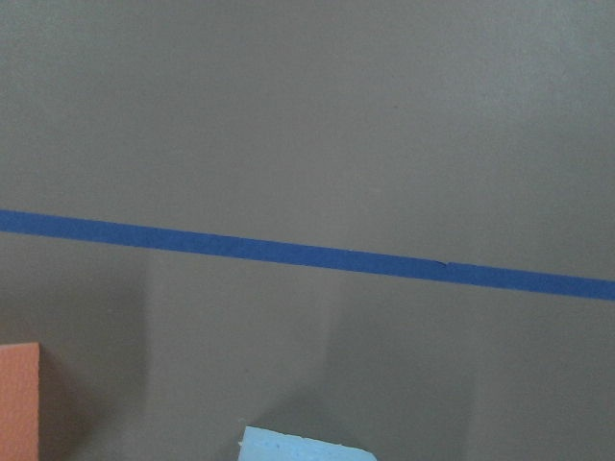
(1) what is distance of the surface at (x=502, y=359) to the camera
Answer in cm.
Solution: 21.9 cm
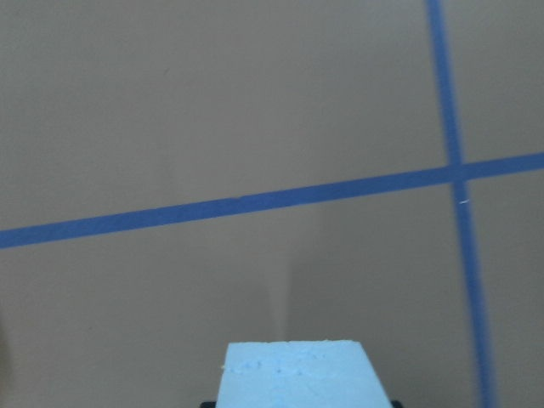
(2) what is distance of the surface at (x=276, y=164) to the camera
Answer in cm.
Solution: 23.3 cm
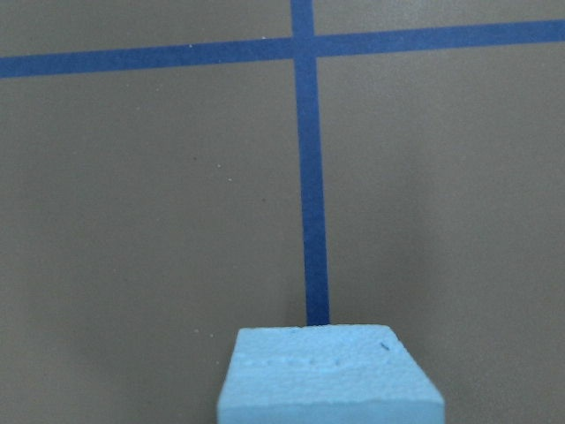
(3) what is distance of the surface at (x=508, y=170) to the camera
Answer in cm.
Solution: 17.9 cm
